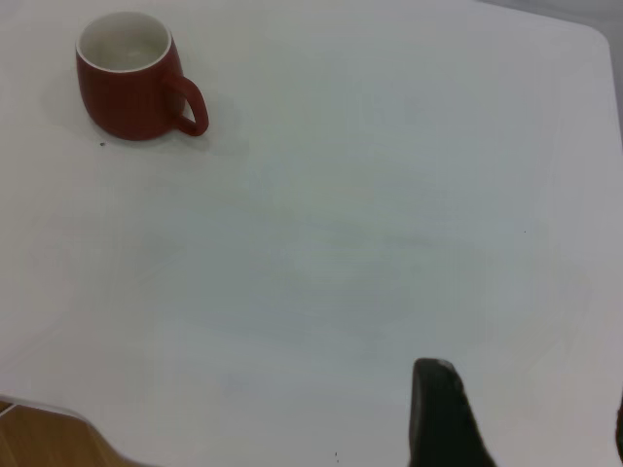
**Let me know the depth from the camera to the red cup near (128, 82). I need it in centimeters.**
I'd say 51.4cm.

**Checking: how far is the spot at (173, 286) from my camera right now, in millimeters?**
Around 509mm.

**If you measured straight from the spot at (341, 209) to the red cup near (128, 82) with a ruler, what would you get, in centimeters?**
~22.1cm

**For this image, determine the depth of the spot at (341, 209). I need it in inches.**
I'd estimate 22.2in.

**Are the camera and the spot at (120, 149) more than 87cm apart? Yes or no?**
no

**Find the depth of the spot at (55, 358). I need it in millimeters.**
It's 469mm away.

